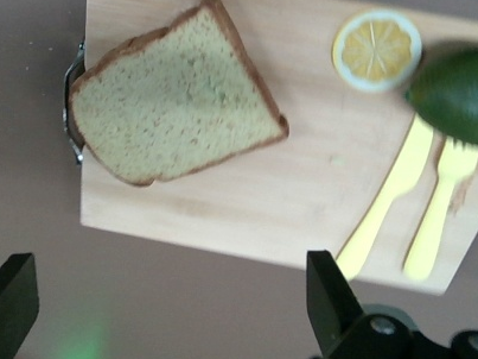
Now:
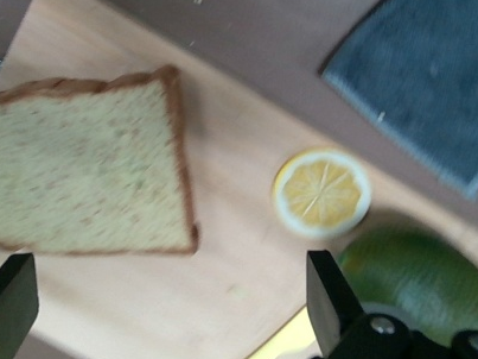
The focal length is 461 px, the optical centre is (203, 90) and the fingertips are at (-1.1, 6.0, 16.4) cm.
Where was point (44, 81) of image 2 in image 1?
[120, 45]
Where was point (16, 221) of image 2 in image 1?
[142, 161]
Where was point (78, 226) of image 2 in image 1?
[190, 147]
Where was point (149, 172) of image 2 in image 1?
[226, 84]
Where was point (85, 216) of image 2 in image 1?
[192, 138]
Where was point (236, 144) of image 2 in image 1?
[288, 36]
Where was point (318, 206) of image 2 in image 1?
[377, 61]
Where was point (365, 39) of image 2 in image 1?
out of view
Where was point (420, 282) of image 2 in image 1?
out of view
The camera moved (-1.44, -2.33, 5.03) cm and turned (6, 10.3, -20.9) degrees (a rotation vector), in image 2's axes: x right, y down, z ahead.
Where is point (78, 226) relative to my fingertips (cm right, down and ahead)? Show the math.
Match in image 1: (190, 147)
Lens distortion: small
With the camera's turn undone = (190, 147) rotated by (-6, -10.3, 20.9) degrees = (77, 174)
Shift in y = 174 - 226 = -52 px
Pixels from centre = 174 - 90 = 84 px
Depth = (focal length × move down - pixels from centre × move ahead) / shift = (461 × (-2.33) - 84 × 5.03) / (-52) = (-1074.13 - 422.52) / (-52) = -1496.65 / (-52) = 28.8 cm
Right of the camera = (x - centre x) × depth / focal length = (78 - 203) × 28.8 / 461 = -7.8 cm
Down from the camera = (y - centre y) × depth / focal length = (226 - 90) × 28.8 / 461 = 8.5 cm
Offset = (right, down, depth) - fingertips = (-7.8, 8.5, 28.8) - (-1.1, 6.0, 16.4) = (-6.7, 2.5, 12.4) cm
Between the fingers? no
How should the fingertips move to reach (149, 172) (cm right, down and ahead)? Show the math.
Match in image 1: (226, 84)
Lens distortion: small
With the camera's turn undone = (226, 84) rotated by (-6, -10.3, 20.9) degrees = (136, 125)
Shift in y = 125 - 172 = -47 px
Pixels from centre = 125 - 90 = 35 px
Depth = (focal length × move down - pixels from centre × move ahead) / shift = (461 × (-2.33) - 35 × 5.03) / (-47) = (-1074.13 - 176.05) / (-47) = -1250.18 / (-47) = 26.6 cm
Right of the camera = (x - centre x) × depth / focal length = (149 - 203) × 26.6 / 461 = -3.1 cm
Down from the camera = (y - centre y) × depth / focal length = (172 - 90) × 26.6 / 461 = 4.7 cm
Offset = (right, down, depth) - fingertips = (-3.1, 4.7, 26.6) - (-1.1, 6.0, 16.4) = (-2.0, -1.3, 10.2) cm
Between the fingers? no
